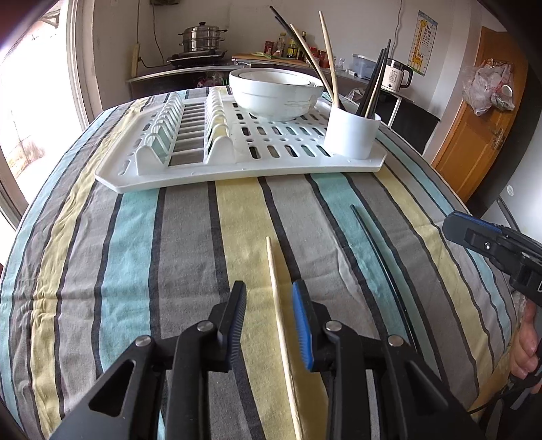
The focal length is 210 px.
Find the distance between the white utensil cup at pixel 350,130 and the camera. 0.215m
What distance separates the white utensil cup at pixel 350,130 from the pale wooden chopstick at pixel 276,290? 0.203m
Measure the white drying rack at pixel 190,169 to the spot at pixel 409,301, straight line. 0.241m
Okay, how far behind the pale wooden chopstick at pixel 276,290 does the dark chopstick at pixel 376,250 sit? 0.031m
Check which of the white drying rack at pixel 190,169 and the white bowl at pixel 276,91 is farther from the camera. the white bowl
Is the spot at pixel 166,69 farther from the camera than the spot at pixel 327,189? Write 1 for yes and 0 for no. 1
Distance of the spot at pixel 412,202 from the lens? 0.226m
